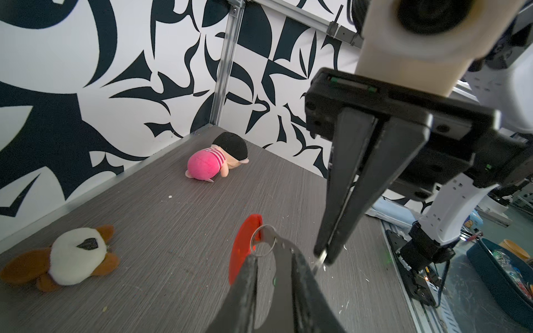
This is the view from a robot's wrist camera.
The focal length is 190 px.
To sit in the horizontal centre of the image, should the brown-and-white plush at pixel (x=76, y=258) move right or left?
Right

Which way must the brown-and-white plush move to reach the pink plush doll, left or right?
Right

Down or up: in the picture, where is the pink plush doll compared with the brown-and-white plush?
Up

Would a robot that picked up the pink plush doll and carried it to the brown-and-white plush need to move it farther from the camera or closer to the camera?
Closer

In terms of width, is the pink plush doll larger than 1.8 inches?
Yes

